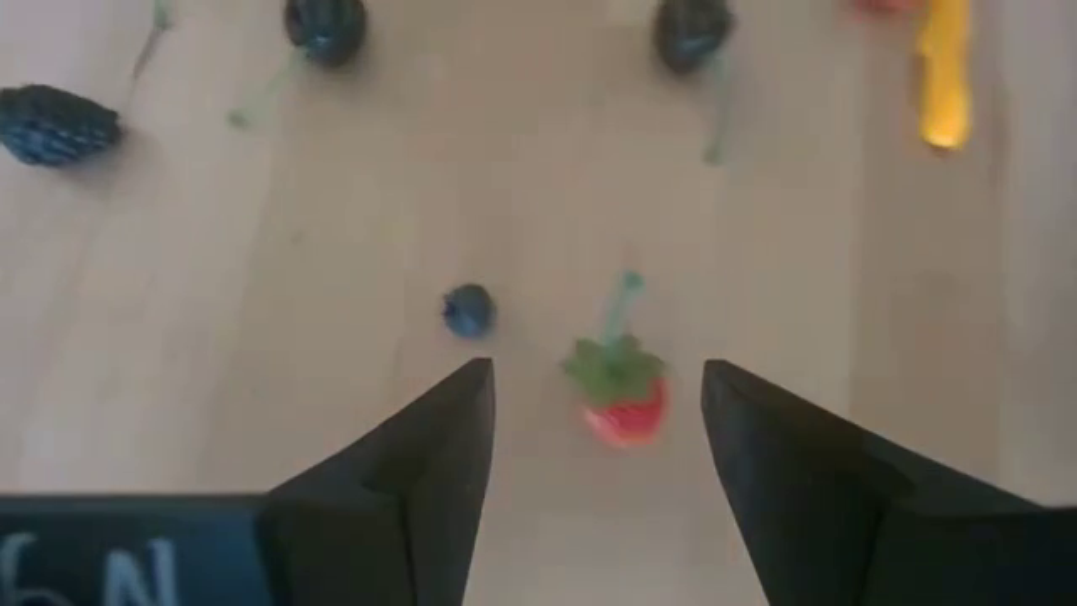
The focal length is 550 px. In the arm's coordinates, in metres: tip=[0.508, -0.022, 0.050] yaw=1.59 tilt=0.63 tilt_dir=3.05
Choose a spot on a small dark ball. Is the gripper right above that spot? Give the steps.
Small dark ball: at (468, 310)
Where the gripper would land: (559, 410)
Offset right in the image ≈ -0.027 m
Offset up in the image ≈ 0.028 m
Image right, in the arm's axes = (cos(yaw), sin(yaw)) = (cos(1.59), sin(1.59)) = (-0.019, 1.000)
Image up, in the arm's axes = (-sin(yaw), cos(yaw)) = (-1.000, -0.019)
Move = offset right × image right + offset up × image up = -0.027 × (-0.019, 1.000) + 0.028 × (-1.000, -0.019) = (-0.027, -0.028) m
Goal = tip + move = (0.508, -0.022) + (-0.027, -0.028) = (0.481, -0.050) m
Length of the move = √((-0.027)² + (-0.028)²) = 0.039 m
Lined up (within 0.02 m)? 0.039 ≥ 0.02, so no
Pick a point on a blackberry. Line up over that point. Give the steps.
Blackberry: at (58, 127)
Where the gripper would land: (559, 410)
Offset right in the image ≈ -0.146 m
Offset up in the image ≈ 0.077 m
Image right, in the arm's axes = (cos(yaw), sin(yaw)) = (cos(1.59), sin(1.59)) = (-0.019, 1.000)
Image up, in the arm's axes = (-sin(yaw), cos(yaw)) = (-1.000, -0.019)
Move = offset right × image right + offset up × image up = -0.146 × (-0.019, 1.000) + 0.077 × (-1.000, -0.019) = (-0.074, -0.147) m
Goal = tip + move = (0.508, -0.022) + (-0.074, -0.147) = (0.434, -0.169) m
Length of the move = √((-0.074)² + (-0.147)²) = 0.165 m
Lined up to begin with (within 0.02 m)? 0.165 ≥ 0.02, so no
